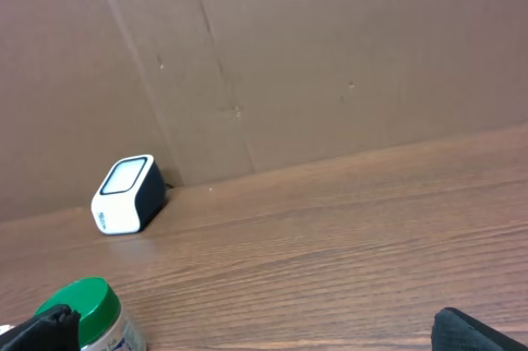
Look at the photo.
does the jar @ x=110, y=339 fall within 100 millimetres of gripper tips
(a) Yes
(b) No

(b)

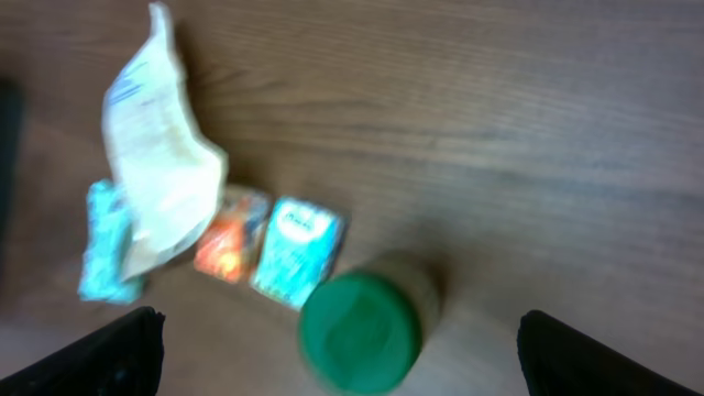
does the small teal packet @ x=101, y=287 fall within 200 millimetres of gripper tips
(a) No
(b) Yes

(a)

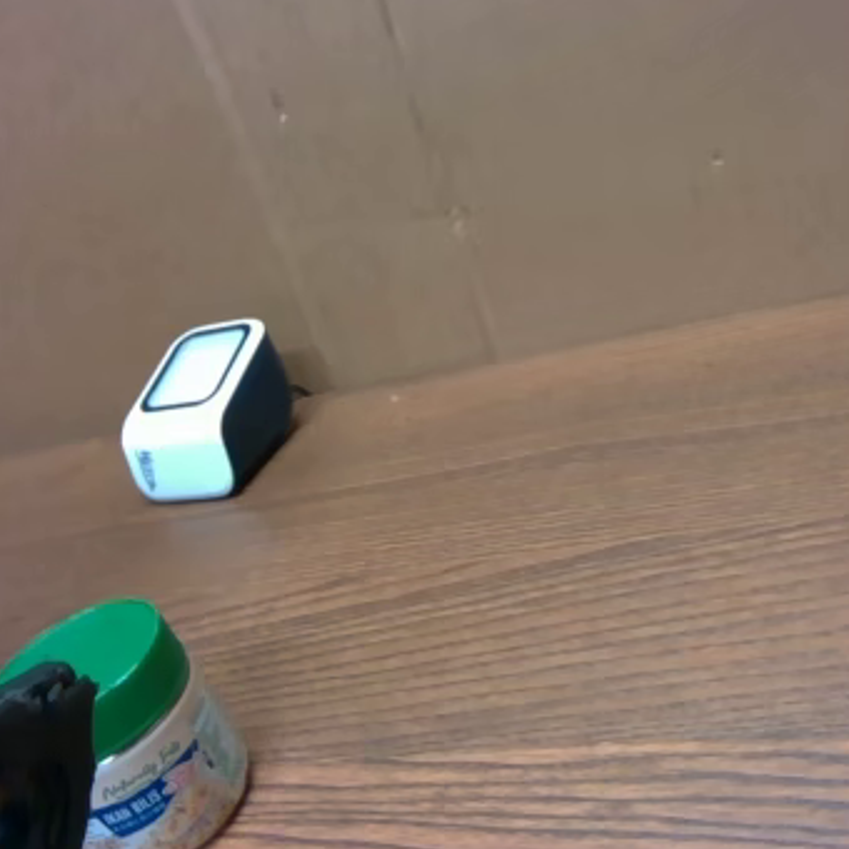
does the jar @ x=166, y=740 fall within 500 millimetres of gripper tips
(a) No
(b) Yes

(b)

